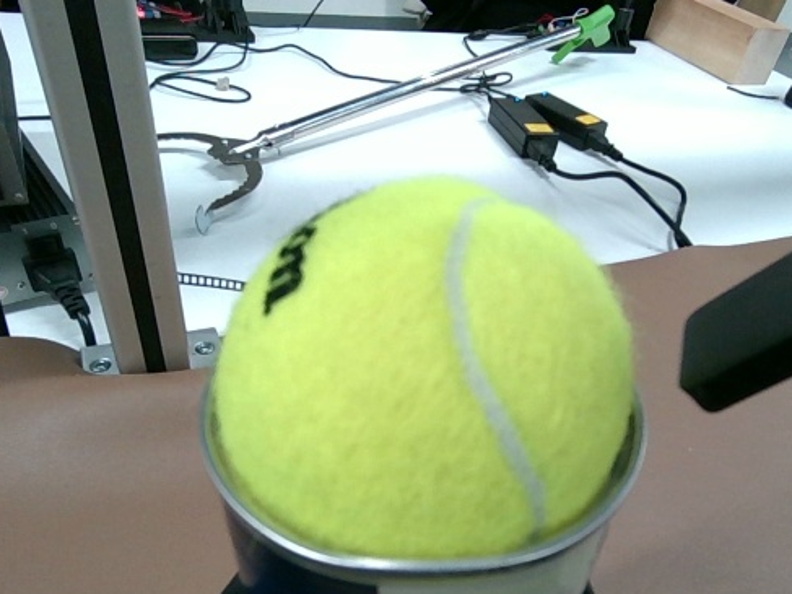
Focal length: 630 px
For the yellow-green tennis ball, the width is 6.5cm.
